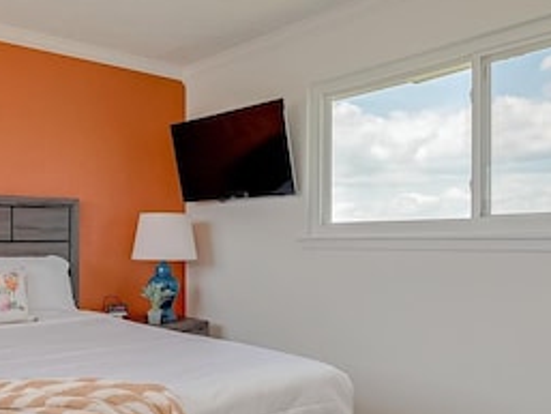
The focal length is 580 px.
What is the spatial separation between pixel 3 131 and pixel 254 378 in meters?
2.41

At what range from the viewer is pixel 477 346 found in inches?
113

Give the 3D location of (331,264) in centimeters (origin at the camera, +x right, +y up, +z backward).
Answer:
(29, -34, -344)

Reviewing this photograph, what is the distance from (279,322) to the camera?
12.0 ft

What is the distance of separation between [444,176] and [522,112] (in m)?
0.44

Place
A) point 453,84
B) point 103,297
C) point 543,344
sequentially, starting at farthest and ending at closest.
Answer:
point 103,297, point 453,84, point 543,344

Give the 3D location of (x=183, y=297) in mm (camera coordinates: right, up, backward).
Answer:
(-709, -679, -4297)

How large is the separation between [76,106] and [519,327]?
9.21 feet

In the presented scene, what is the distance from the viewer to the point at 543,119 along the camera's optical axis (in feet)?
9.30

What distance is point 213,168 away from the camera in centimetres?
397

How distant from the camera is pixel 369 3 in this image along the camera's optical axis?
10.8ft

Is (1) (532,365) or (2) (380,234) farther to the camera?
(2) (380,234)

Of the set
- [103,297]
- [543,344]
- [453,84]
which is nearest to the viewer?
[543,344]

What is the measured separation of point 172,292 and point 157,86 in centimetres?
153

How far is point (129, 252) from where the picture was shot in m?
4.00

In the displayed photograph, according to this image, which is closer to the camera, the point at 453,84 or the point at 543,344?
the point at 543,344

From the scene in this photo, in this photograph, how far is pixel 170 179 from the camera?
431 centimetres

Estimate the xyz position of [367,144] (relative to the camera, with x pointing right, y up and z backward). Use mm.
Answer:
(483, 341, -3474)

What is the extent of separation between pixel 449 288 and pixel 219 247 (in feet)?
5.44

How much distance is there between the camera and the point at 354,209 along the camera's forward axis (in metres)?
3.49

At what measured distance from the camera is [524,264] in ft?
9.01

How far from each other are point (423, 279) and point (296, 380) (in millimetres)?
1346

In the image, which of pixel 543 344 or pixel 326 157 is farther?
pixel 326 157
